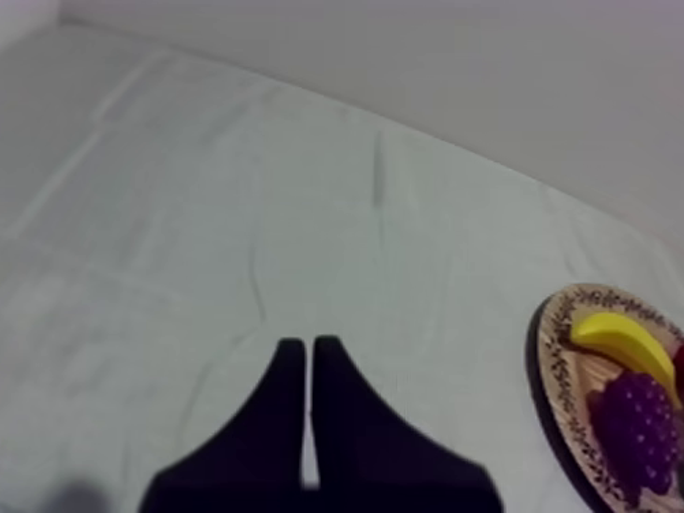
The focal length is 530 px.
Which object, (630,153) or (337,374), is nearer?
(337,374)

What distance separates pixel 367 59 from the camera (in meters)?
0.636

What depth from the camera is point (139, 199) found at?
42.0 centimetres

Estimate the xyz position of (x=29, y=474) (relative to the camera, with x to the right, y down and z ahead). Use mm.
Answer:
(-172, 122, 238)

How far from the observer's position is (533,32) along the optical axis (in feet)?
1.891

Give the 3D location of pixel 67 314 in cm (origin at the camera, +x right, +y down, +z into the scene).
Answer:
(-18.4, 3.9, 32.1)

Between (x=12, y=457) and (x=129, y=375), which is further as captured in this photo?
(x=129, y=375)

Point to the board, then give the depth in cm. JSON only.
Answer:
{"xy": [552, 397], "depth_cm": 37.4}

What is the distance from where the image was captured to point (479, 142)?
680 mm

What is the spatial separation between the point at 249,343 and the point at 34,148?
0.936 feet

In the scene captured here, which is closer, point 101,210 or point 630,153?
point 101,210

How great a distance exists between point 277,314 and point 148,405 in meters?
0.119

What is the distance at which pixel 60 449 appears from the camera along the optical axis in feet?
0.838

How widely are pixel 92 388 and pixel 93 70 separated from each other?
1.388 ft

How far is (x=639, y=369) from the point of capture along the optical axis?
43.0 centimetres

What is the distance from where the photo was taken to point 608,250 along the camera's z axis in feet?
2.072

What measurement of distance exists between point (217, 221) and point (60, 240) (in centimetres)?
13.1

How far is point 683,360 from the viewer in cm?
42.7
